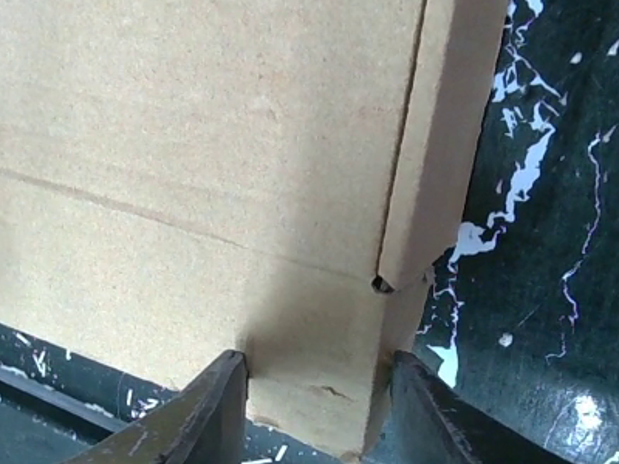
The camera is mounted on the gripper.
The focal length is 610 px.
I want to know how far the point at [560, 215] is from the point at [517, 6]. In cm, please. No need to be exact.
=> 5
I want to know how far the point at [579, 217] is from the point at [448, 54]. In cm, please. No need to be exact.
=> 6
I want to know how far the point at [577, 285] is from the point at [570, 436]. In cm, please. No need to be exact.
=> 4
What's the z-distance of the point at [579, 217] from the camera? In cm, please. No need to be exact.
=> 15
